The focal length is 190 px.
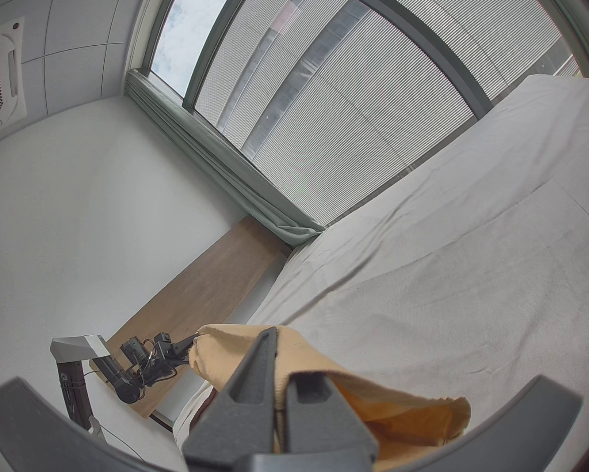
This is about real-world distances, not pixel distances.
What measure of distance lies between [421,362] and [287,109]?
137.2 cm

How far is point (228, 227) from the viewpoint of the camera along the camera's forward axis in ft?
4.598

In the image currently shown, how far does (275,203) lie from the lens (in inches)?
54.15

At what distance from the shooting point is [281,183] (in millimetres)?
1405

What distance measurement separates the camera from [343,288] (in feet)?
2.057

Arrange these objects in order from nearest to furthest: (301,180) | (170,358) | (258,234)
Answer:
(170,358)
(301,180)
(258,234)

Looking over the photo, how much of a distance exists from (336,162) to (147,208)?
132.2 centimetres

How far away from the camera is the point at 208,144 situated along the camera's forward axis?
1.275 meters

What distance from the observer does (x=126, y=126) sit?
1.192 m

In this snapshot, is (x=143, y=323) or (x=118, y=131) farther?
(x=118, y=131)

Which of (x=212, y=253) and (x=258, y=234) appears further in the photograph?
(x=258, y=234)

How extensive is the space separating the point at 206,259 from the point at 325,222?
34.95 inches

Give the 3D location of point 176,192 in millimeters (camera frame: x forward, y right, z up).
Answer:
(1256, -898, 330)

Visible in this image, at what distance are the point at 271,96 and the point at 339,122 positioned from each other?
50.1 centimetres

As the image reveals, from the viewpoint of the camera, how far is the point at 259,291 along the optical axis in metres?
1.283

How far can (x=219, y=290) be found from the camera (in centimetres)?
108.6

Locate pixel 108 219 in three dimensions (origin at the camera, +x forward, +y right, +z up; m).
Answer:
(0.872, -1.183, 0.099)

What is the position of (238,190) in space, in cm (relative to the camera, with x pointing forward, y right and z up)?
(138.1, -42.2, 34.9)

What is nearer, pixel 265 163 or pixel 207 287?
pixel 207 287

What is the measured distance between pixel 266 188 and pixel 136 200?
3.120ft

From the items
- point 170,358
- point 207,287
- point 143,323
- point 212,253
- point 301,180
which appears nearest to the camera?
point 170,358

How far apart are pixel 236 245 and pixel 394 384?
4.030 feet

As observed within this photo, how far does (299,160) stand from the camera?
1.262 metres
